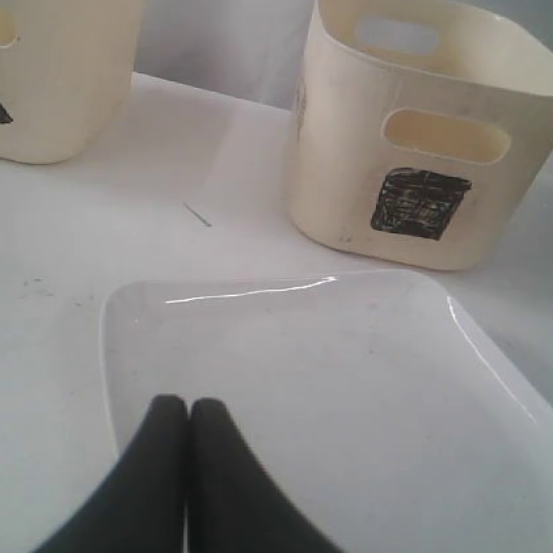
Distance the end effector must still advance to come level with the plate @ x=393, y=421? 19.9 cm
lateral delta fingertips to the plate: 11.4 cm to the right
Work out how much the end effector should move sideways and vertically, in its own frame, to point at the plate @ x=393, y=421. 11.4 cm to the right / 12.9 cm down
